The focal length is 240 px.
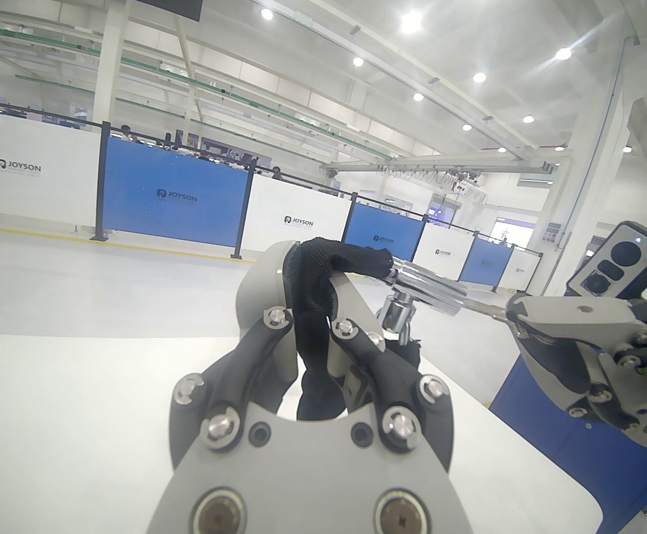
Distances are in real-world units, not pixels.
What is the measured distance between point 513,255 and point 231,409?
580.2cm

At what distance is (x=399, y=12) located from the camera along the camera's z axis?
3.257 meters

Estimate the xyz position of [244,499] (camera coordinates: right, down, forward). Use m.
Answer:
(-0.015, 0.050, 0.049)

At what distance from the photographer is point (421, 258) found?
405.2 centimetres

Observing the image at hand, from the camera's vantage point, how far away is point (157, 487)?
0.259m

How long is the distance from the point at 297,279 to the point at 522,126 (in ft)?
23.038

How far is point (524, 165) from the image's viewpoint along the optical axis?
467.3cm

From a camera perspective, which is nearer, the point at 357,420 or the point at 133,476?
the point at 357,420

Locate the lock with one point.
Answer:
[429, 290]

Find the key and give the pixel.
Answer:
(481,307)

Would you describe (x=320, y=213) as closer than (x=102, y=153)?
No

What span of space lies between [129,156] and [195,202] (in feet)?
2.445

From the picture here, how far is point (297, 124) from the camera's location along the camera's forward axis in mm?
5945

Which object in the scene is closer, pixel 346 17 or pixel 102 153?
pixel 102 153

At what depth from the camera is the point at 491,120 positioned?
4534 mm

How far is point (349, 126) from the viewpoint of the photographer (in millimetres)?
5995

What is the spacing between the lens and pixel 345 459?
0.187 feet

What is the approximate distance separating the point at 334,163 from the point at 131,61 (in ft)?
14.772

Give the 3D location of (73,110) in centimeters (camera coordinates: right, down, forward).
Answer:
(-388.5, -251.9, 351.7)
